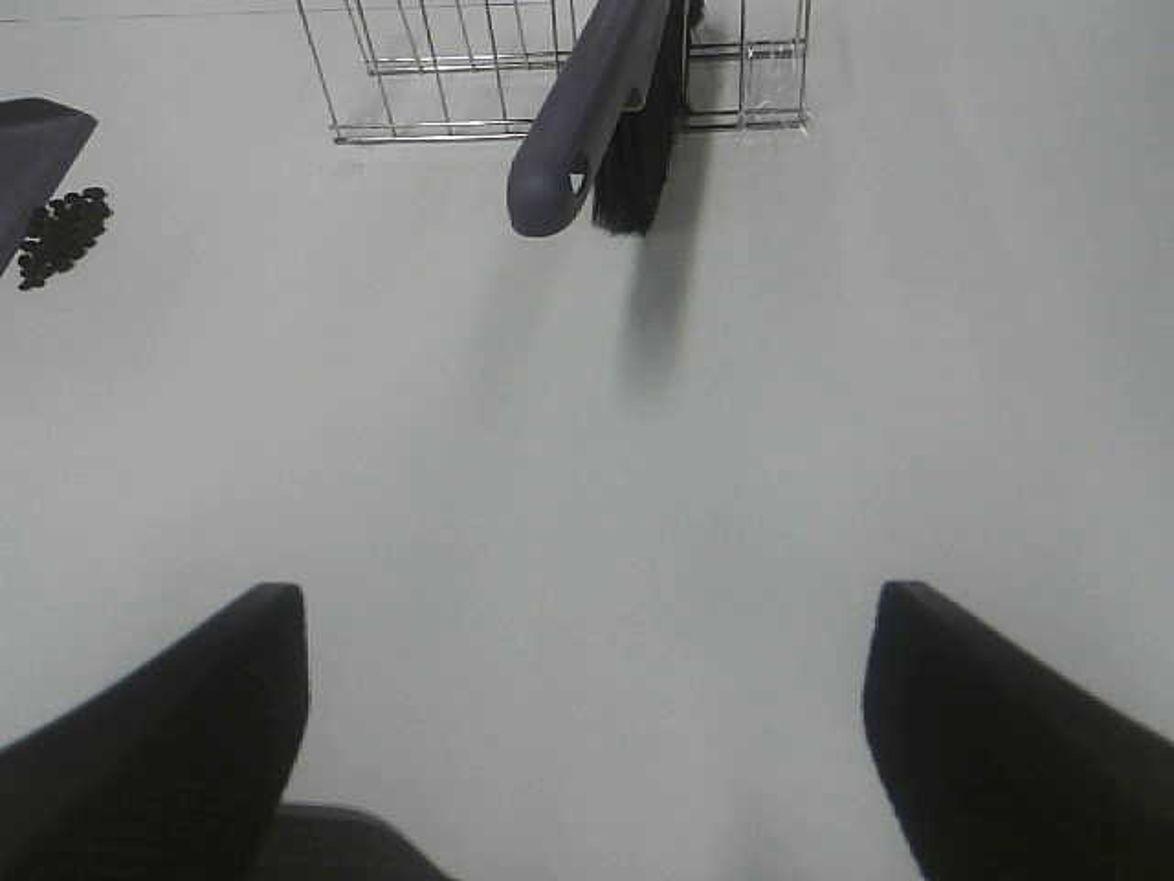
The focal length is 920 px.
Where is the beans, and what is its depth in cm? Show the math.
Pixel: (57, 230)
Opposite edges: (18, 275), (104, 189)
Size in pixels = √((104 - 18)² + (275 - 189)²) = 122 px
Actual size ≈ 7.6 cm
Distance from the camera = focal length × actual size / size in pixels = 920 × 7.6 / 122 = 57.3 cm
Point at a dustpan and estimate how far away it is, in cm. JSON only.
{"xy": [28, 136], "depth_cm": 61.4}
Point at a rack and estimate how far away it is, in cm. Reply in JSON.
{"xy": [422, 72], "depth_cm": 63.1}
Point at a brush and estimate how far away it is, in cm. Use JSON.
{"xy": [587, 111], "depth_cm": 35.4}
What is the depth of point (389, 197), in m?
0.548
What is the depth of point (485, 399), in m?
0.443
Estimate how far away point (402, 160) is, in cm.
57.0
